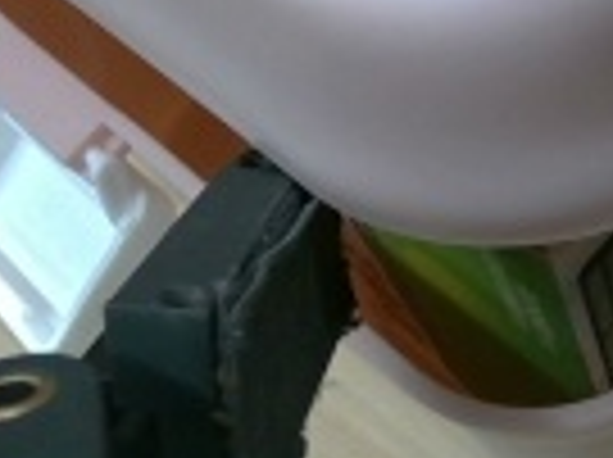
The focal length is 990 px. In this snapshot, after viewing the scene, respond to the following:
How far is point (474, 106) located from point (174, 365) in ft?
0.089

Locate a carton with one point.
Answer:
[538,287]

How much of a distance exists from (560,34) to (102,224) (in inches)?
4.79

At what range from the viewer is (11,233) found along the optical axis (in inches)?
7.30

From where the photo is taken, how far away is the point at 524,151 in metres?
0.066

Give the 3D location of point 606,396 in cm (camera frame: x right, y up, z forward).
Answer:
(3.6, -2.1, 11.8)

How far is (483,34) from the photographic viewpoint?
62mm

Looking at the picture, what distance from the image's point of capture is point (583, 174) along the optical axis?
66 millimetres

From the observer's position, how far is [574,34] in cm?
6.1

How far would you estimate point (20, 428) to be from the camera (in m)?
0.068

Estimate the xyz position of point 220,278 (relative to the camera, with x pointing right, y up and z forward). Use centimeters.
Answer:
(-0.6, -0.3, 7.4)

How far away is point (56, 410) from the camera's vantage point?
0.069 meters

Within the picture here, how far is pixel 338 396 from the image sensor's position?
0.869 feet
